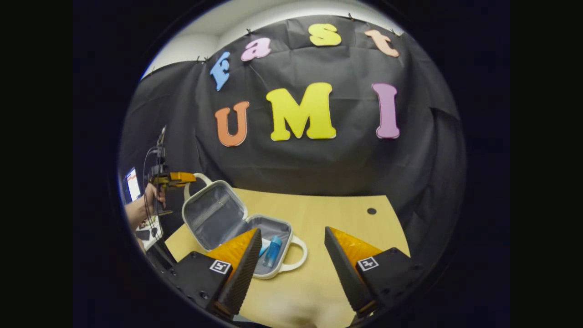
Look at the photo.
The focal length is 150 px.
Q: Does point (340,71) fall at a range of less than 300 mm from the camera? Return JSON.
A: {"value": false}
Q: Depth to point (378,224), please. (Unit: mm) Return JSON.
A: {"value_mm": 588}
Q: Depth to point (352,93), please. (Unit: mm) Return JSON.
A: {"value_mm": 620}
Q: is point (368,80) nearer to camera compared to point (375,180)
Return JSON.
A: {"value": true}
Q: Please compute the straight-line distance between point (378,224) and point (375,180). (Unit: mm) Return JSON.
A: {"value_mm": 320}
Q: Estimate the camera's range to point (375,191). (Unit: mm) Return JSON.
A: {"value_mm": 815}
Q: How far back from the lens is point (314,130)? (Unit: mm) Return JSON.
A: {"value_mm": 775}
